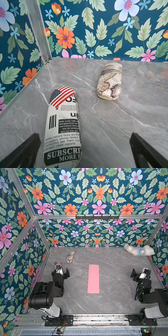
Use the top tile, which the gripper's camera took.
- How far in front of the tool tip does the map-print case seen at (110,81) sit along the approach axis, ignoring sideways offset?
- about 155 mm
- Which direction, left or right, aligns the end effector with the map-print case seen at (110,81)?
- right
